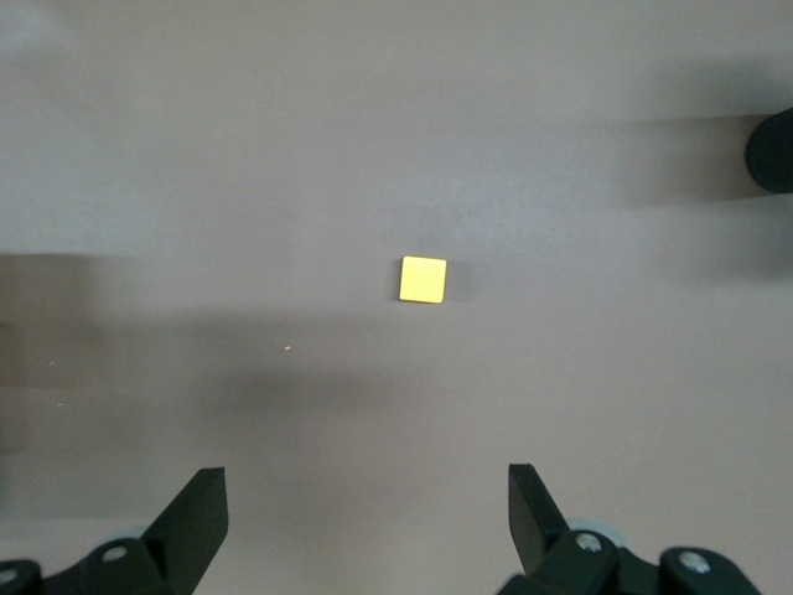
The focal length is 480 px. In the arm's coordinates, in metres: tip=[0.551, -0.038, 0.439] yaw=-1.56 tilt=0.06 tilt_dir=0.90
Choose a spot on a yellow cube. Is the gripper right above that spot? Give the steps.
Yellow cube: at (423, 284)
Spot straight below the gripper: (405, 320)
Gap right in the image ~ 0.023 m
Gap up in the image ~ 0.047 m
Image right, in the arm's axes = (cos(yaw), sin(yaw)) = (cos(-1.56), sin(-1.56)) = (0.011, -1.000)
Image up, in the arm's axes = (-sin(yaw), cos(yaw)) = (1.000, 0.011)
Move = gap right * image right + gap up * image up = 0.023 * (0.011, -1.000) + 0.047 * (1.000, 0.011) = (0.047, -0.022) m
Target = tip + move = (0.551, -0.038) + (0.047, -0.022) = (0.598, -0.060) m
Length of the move = sqrt(0.047**2 + (-0.022)**2) = 0.052 m
Lined up (within 0.02 m)? 0.052 >= 0.02, so no
